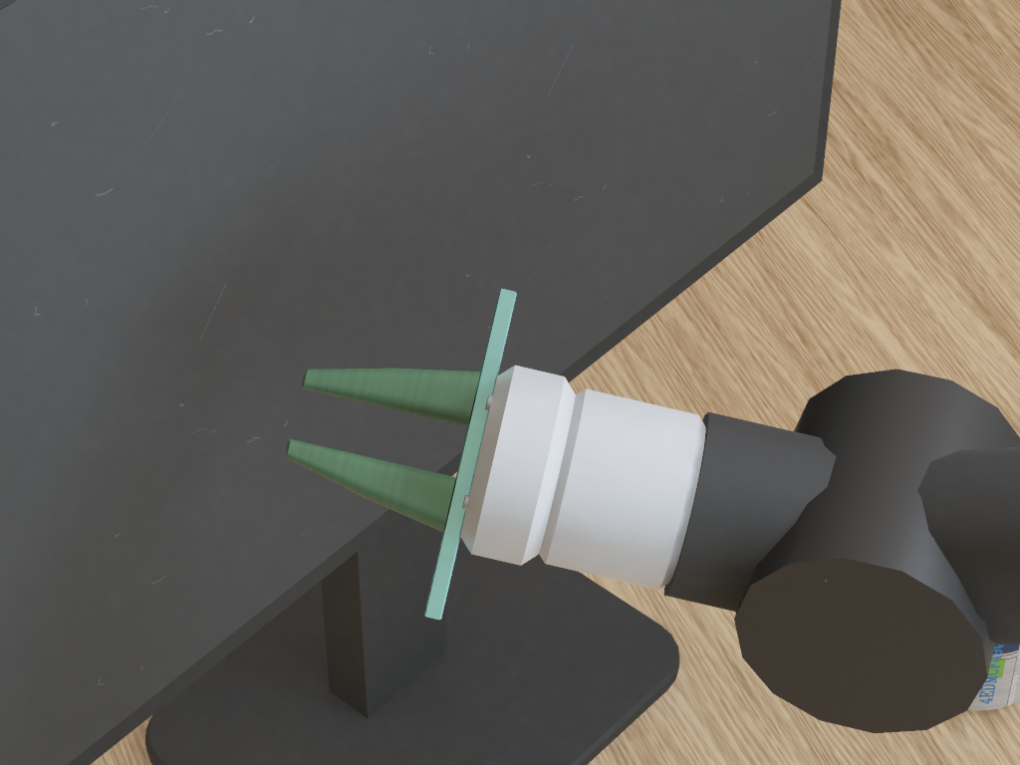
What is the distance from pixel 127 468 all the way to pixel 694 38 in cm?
33.4

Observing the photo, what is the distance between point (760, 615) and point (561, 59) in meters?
0.293

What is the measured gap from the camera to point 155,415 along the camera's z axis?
37.79 inches

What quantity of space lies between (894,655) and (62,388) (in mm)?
301

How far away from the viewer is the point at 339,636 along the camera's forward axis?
3.922ft

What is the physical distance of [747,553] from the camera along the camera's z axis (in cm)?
86.0

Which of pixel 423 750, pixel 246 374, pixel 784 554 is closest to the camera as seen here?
pixel 784 554

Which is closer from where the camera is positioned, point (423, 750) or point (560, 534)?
point (560, 534)

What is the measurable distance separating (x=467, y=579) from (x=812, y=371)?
0.798ft

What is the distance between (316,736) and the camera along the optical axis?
1.214 meters

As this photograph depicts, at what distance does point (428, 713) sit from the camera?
1.223 metres

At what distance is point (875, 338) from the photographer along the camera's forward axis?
142.4cm

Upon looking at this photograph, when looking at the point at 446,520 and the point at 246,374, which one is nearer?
the point at 446,520

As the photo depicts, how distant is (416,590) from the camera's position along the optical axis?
1199 millimetres

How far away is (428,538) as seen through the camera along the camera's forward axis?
3.885 feet

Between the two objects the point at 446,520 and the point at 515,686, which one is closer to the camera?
the point at 446,520

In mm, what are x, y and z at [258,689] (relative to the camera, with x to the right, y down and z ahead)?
(-119, 146, 1234)

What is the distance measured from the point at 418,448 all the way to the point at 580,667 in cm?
18.0

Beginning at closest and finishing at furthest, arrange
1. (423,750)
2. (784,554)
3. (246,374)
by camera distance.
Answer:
1. (784,554)
2. (246,374)
3. (423,750)

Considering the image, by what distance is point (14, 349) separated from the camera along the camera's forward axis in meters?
0.880

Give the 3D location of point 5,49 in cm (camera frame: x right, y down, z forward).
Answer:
(-15.6, -10.3, 80.8)

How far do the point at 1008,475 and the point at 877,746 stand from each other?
1.342 feet

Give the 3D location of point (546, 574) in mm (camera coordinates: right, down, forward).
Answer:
(18, 95, 1286)
